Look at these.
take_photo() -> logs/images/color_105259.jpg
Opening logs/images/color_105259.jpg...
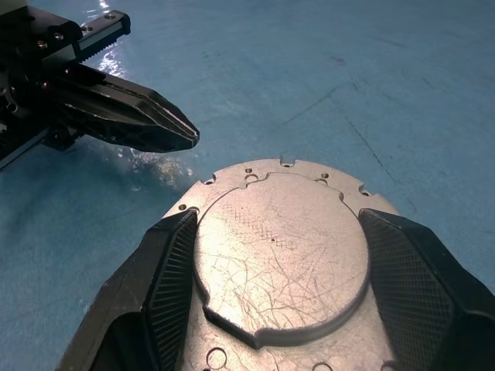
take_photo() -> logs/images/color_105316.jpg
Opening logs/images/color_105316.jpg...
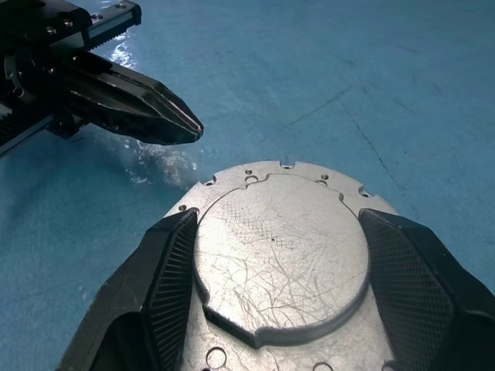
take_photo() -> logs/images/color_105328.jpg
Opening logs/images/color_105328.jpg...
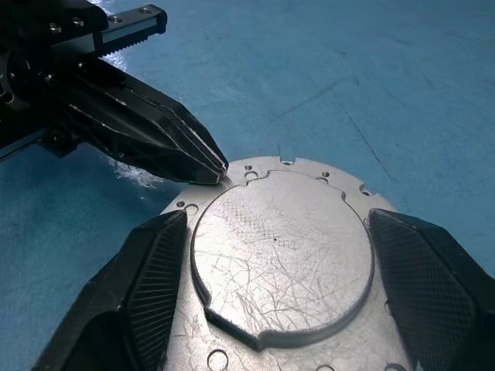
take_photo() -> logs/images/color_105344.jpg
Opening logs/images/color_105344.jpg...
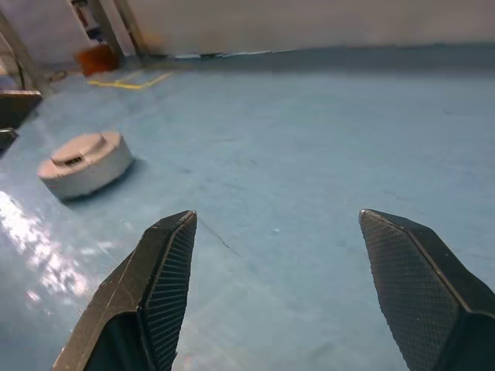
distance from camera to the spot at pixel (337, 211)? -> 22.0 cm
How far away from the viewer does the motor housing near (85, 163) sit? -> 31.5 cm
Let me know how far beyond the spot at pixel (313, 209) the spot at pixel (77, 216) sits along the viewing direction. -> 7.1 cm
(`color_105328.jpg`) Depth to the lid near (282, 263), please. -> 9.0 cm
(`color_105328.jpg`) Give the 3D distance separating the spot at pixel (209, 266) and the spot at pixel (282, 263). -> 2.1 cm
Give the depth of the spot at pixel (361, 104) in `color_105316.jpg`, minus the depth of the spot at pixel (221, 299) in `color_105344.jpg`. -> 3.8 cm
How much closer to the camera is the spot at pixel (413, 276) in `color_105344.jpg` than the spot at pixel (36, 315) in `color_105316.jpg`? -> 5.6 cm
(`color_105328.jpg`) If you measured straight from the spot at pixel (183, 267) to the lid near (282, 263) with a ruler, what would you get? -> 3.0 cm
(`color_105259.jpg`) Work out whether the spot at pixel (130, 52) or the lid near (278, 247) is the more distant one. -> The spot at pixel (130, 52)
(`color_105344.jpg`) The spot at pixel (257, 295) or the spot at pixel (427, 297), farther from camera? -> The spot at pixel (257, 295)
